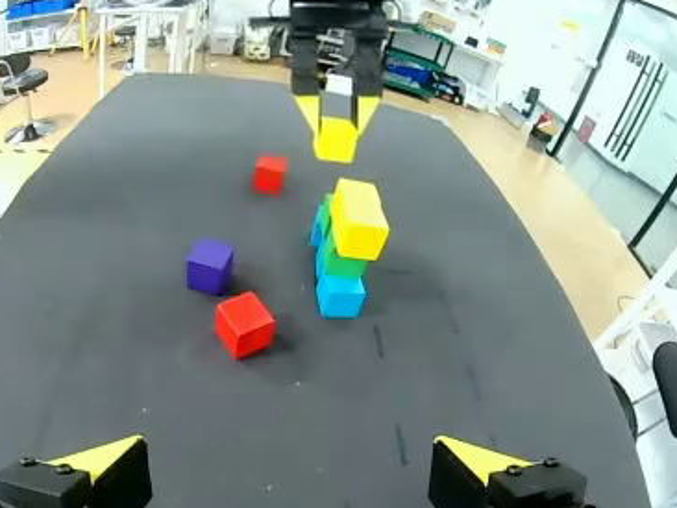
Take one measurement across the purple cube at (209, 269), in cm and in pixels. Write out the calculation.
Physical span ≈ 4.1 cm
Edges: (209, 241), (209, 292)
Apparent span = 292 − 241 = 51 px
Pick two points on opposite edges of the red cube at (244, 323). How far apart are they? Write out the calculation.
Physical span ≈ 4.2 cm
Edges: (233, 297), (256, 351)
Apparent span = √((256 − 233)² + (351 − 297)²) = 59 px
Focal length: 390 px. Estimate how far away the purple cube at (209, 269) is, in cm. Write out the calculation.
Distance from the camera = focal length × physical span / apparent span = 390 × 4.1 / 51 = 31.4 cm
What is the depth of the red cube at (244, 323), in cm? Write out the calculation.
Distance from the camera = focal length × physical span / apparent span = 390 × 4.2 / 59 = 27.8 cm
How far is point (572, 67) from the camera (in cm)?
313.6
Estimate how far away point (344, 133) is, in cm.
29.9
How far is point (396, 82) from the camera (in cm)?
351.5
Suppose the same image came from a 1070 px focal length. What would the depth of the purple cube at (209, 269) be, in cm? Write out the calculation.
Distance from the camera = focal length × physical span / apparent span = 1070 × 4.1 / 51 = 86.0 cm
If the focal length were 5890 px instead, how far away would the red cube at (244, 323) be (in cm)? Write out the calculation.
Distance from the camera = focal length × physical span / apparent span = 5890 × 4.2 / 59 = 419.3 cm
